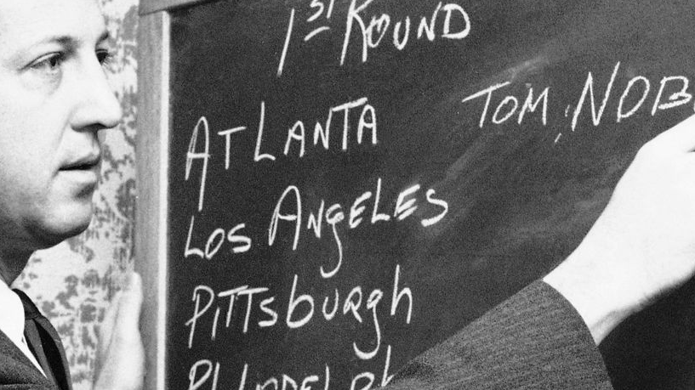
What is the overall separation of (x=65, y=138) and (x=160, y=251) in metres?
0.38

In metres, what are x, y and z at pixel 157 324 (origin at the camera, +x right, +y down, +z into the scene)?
(-0.25, 0.17, 1.73)

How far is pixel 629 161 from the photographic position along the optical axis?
130cm

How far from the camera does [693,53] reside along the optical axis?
1273 mm

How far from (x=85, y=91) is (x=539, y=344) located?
576 millimetres

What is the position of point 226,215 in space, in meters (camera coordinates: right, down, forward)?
(-0.16, 0.03, 1.68)

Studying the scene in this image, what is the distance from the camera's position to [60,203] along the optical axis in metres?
1.39

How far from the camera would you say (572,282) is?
116cm

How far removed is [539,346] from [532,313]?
35 mm

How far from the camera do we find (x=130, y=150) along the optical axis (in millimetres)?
1975

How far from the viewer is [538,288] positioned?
3.79 ft

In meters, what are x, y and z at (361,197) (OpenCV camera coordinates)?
(0.02, 0.00, 1.53)

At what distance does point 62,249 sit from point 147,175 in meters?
0.30

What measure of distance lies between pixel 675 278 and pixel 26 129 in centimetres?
67

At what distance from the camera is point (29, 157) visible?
4.48 ft

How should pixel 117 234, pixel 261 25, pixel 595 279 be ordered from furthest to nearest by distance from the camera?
1. pixel 117 234
2. pixel 261 25
3. pixel 595 279

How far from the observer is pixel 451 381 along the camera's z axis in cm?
112

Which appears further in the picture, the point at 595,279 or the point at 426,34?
the point at 426,34

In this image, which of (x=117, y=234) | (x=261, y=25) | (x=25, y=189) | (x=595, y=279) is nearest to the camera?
(x=595, y=279)

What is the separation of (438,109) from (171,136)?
1.46 ft

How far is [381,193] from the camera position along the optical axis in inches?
59.5

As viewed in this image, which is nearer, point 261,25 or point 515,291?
point 515,291
